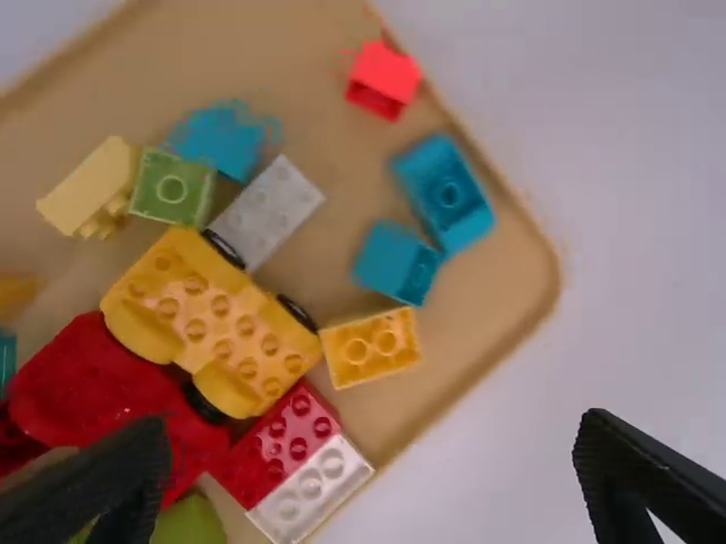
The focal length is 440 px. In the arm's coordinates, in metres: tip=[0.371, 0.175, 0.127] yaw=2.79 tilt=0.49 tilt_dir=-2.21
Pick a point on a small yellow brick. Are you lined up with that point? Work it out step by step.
Small yellow brick: pixel (371, 348)
Where the gripper would land: (335, 348)
Offset right in the picture ≈ 0.019 m
Offset up in the picture ≈ -0.002 m
Picture right, in the arm's axes = (cos(yaw), sin(yaw)) = (cos(2.79), sin(2.79)) = (-0.939, 0.344)
Picture up, in the arm's axes = (-sin(yaw), cos(yaw)) = (-0.344, -0.939)
Move = offset right × picture right + offset up × picture up = 0.019 × (-0.939, 0.344) + (-0.002) × (-0.344, -0.939) = (-0.017, 0.008) m
New position = tip + move = (0.371, 0.175) + (-0.017, 0.008) = (0.354, 0.183) m
Length of the move = √((-0.017)² + 0.008²) = 0.019 m
Lined up (within 0.02 m)? 0.019 < 0.02, so yes
